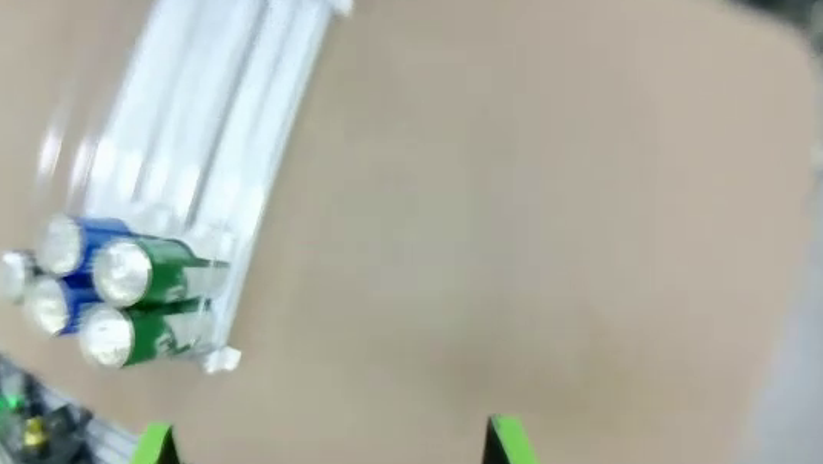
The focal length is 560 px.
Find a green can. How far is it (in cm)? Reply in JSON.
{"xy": [145, 271], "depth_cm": 39.3}
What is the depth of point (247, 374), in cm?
52.1
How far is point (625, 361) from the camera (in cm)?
42.6
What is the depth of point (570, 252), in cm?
44.2
